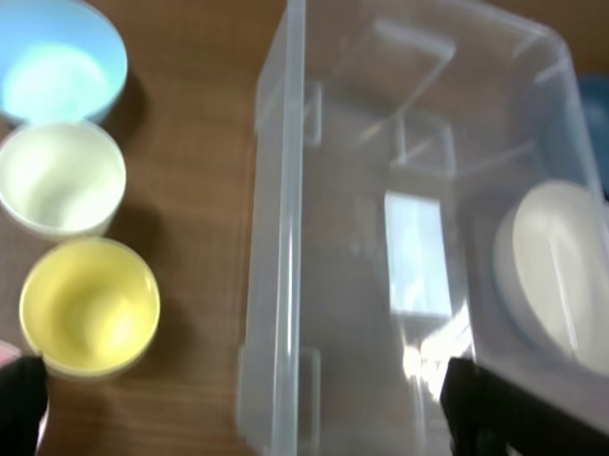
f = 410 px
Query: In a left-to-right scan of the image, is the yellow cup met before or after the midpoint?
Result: Before.
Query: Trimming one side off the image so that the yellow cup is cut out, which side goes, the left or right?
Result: Left.
